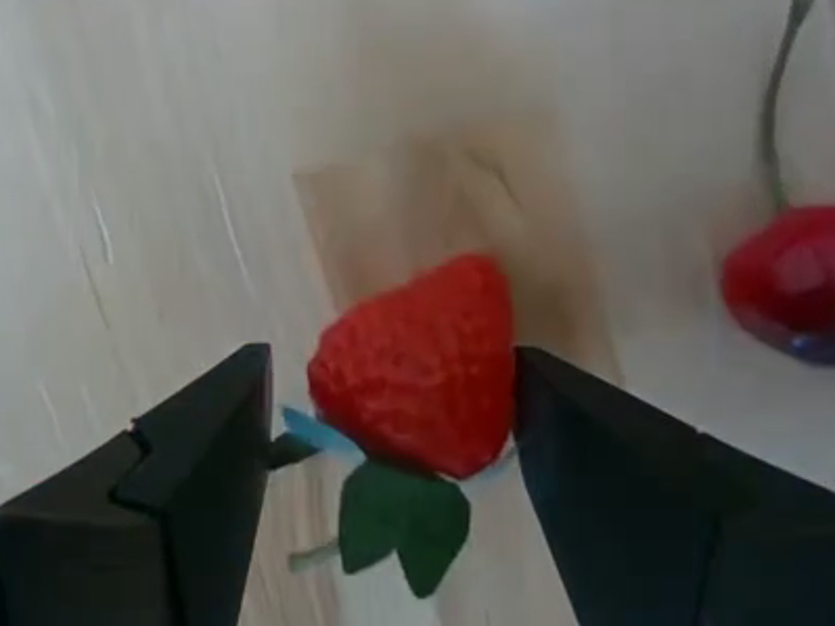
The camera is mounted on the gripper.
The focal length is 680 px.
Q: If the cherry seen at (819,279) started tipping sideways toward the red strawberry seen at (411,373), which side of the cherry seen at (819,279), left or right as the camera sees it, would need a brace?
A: Left.
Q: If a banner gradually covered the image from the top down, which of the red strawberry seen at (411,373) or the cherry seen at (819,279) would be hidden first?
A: The cherry.
